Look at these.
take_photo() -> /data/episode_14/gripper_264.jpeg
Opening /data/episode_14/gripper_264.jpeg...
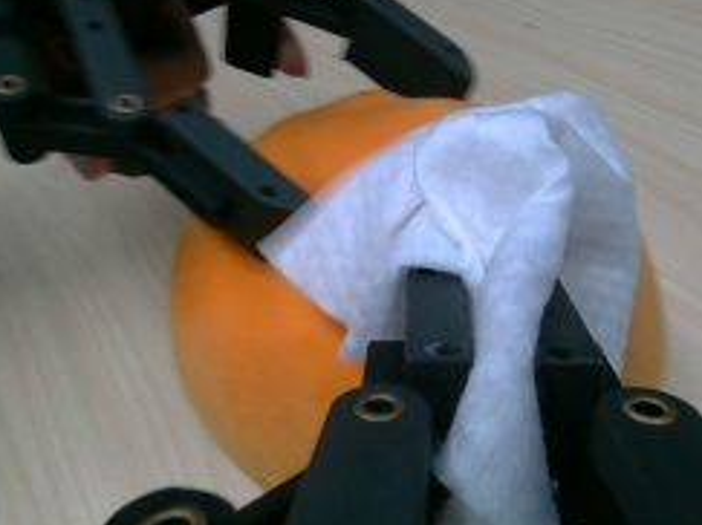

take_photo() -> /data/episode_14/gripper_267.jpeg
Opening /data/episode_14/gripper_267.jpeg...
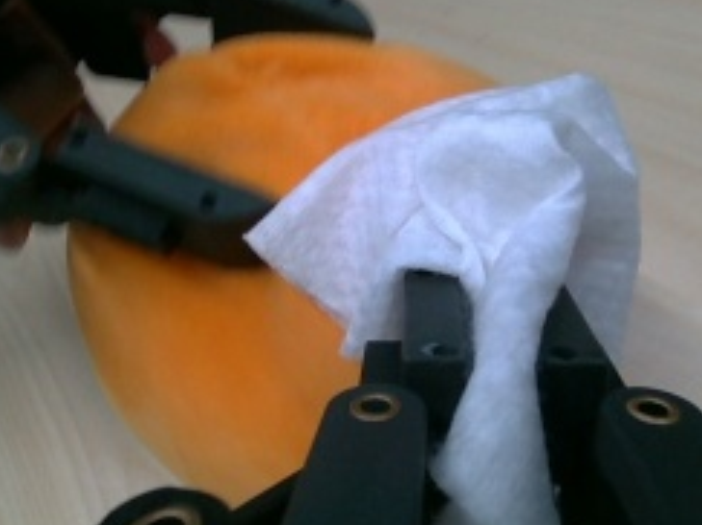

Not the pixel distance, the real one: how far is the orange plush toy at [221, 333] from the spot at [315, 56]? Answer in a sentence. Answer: The estimated distance from the spot at [315, 56] to the orange plush toy at [221, 333] is 5.8 centimeters.
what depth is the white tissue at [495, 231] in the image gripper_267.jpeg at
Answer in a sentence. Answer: The camera sees the white tissue at [495, 231] in the image gripper_267.jpeg at a depth of 8.7 centimeters.
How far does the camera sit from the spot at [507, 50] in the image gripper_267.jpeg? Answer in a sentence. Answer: The range from the camera to the spot at [507, 50] in the image gripper_267.jpeg is 32.7 centimeters.
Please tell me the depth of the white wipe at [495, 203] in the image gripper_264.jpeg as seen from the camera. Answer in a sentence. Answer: The camera is separated from the white wipe at [495, 203] in the image gripper_264.jpeg by 8.8 centimeters.
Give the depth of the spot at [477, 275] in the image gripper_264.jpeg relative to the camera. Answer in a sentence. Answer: The camera is separated from the spot at [477, 275] in the image gripper_264.jpeg by 8.7 centimeters.
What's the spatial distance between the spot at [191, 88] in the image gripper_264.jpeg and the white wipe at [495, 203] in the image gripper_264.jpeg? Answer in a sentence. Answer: The real-world distance between the spot at [191, 88] in the image gripper_264.jpeg and the white wipe at [495, 203] in the image gripper_264.jpeg is approximately 14.0 centimeters.
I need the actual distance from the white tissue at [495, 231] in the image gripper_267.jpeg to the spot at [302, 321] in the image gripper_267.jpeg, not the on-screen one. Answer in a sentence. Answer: The white tissue at [495, 231] in the image gripper_267.jpeg and the spot at [302, 321] in the image gripper_267.jpeg are 3.5 centimeters apart.
